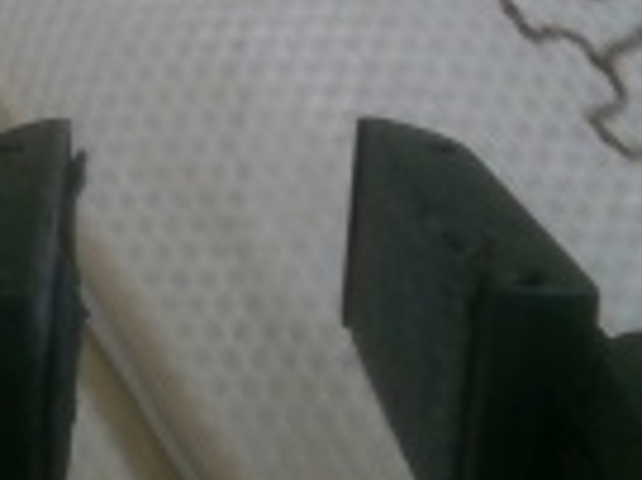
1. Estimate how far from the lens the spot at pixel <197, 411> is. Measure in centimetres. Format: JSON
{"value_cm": 14.9}
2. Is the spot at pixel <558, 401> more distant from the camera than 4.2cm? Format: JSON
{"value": true}
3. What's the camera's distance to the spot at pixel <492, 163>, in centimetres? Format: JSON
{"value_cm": 15.5}
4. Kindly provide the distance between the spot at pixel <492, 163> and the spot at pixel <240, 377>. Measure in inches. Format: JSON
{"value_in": 1.9}
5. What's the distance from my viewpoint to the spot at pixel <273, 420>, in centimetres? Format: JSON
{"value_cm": 14.8}
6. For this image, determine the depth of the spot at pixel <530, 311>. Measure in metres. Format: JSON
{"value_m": 0.075}
